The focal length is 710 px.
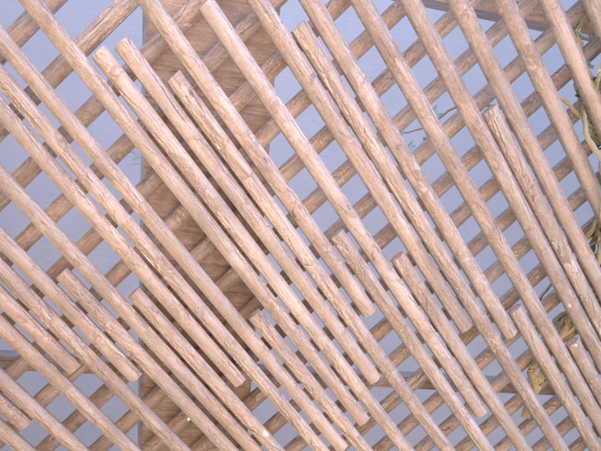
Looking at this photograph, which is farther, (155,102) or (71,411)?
(71,411)

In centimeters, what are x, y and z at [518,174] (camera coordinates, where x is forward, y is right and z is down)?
(169, 46, -10)

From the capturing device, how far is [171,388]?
1.52 m

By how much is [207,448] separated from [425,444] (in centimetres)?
55

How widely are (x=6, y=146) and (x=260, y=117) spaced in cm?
164

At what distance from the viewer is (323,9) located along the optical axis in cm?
156

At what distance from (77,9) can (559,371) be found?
82.9 inches

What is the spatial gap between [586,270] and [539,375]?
0.85 feet

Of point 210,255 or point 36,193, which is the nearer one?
point 210,255

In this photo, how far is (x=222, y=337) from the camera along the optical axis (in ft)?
5.05

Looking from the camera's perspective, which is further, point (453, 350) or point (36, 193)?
point (36, 193)

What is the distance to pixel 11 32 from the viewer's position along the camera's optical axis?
4.88ft

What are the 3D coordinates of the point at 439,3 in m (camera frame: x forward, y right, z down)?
(1.74, 0.28, -0.41)

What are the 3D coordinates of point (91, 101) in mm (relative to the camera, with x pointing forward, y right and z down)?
(1524, -386, -209)

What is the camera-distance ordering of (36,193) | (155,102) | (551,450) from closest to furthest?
(155,102) → (36,193) → (551,450)

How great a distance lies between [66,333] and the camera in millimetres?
1463

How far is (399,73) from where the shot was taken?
161 cm

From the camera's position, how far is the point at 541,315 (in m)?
1.72

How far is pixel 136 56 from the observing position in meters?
1.48

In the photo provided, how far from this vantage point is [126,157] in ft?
9.83

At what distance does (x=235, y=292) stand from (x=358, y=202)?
322mm

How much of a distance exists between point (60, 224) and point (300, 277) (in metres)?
1.67

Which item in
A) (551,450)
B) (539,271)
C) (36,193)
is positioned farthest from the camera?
(551,450)
